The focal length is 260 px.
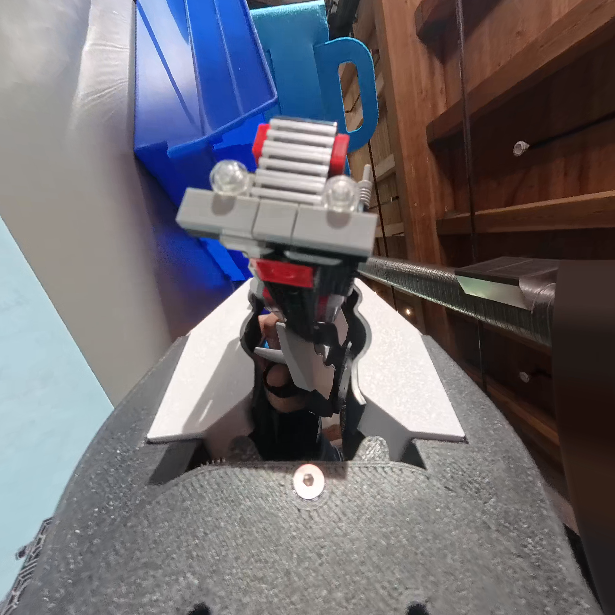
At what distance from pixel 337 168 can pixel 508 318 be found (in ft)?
8.489

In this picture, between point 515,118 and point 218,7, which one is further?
point 515,118

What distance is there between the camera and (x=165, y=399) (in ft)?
0.232

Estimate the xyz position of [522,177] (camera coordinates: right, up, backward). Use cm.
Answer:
(221.8, 133.8, -265.7)

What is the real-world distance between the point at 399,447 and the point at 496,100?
11.802 feet

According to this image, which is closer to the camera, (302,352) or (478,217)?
(302,352)

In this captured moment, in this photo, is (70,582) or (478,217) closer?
(70,582)

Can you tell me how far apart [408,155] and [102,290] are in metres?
4.311

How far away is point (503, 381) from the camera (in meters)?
3.582

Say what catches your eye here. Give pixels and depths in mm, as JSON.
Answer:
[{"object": "teal felt bag", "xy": [299, 66], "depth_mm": 476}, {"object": "lego truck", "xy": [292, 186], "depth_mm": 66}]

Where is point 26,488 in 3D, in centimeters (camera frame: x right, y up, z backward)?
(-7.3, -4.7, -6.7)

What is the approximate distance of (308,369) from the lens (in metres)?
0.170

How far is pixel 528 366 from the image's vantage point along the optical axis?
122.08 inches

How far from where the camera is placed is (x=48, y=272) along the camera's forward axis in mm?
90

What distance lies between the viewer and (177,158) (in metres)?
0.165

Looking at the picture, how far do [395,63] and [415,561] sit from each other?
4.636 m

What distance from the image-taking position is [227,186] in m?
0.062

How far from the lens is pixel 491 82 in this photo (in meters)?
2.388
